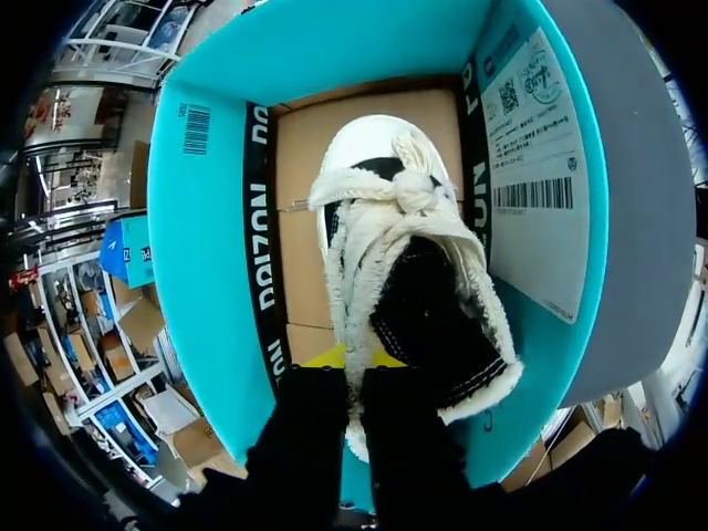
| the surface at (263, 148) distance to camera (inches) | 7 |
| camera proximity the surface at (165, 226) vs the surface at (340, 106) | surface at (165, 226) |
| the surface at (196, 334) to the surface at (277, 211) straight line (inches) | 6 |
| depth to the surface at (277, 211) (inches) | 9 |
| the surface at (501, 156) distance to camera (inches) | 4 |
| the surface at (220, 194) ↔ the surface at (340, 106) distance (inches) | 5 |
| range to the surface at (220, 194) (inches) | 6 |
